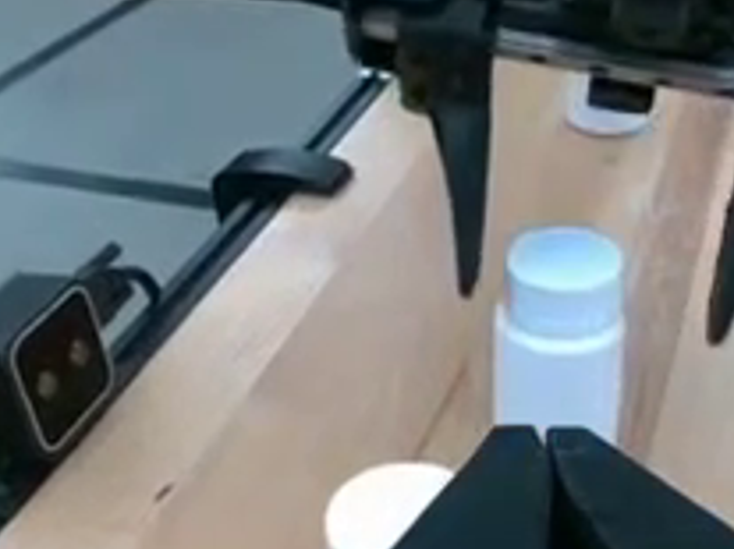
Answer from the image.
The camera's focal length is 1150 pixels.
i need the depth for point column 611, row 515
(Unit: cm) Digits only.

8.3

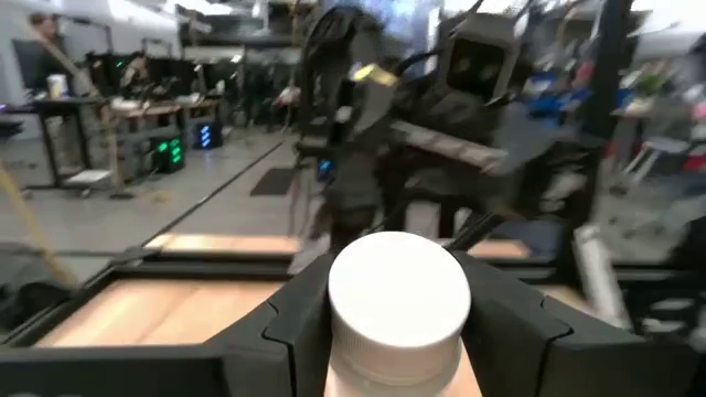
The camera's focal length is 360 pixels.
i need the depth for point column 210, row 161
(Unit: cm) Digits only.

521.0

